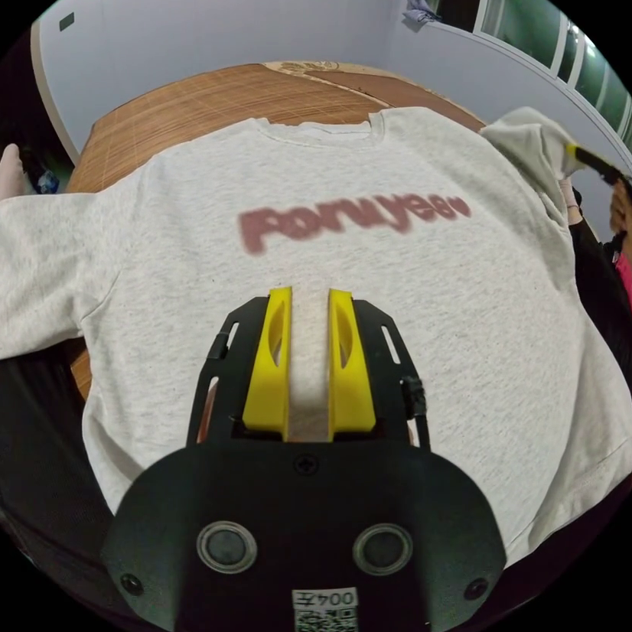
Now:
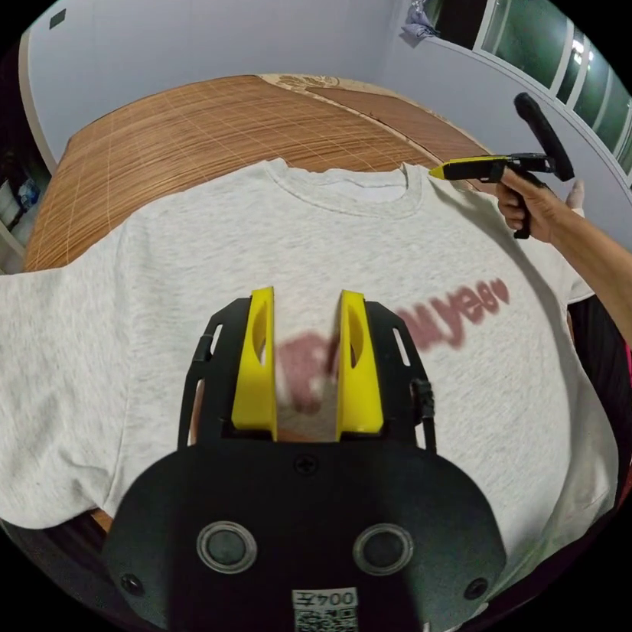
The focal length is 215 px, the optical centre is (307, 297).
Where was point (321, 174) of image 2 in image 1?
[296, 126]
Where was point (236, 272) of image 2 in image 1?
[220, 179]
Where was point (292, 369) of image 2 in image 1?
[247, 227]
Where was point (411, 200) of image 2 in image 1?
[372, 141]
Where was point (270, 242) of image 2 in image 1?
[248, 163]
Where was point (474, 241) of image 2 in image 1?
[435, 170]
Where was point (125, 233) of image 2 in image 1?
[147, 165]
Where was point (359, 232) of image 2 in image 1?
[318, 156]
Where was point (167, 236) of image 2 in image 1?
[178, 165]
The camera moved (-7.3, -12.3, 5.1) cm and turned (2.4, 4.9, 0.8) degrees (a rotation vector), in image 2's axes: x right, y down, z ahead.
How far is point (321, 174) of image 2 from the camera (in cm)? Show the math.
Same point in image 1: (296, 126)
Lens distortion: too large to triangulate
Depth by eye ~ 28.7 cm
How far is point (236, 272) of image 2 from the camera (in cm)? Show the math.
Same point in image 1: (220, 179)
Lens distortion: too large to triangulate
Depth by eye ~ 19.7 cm
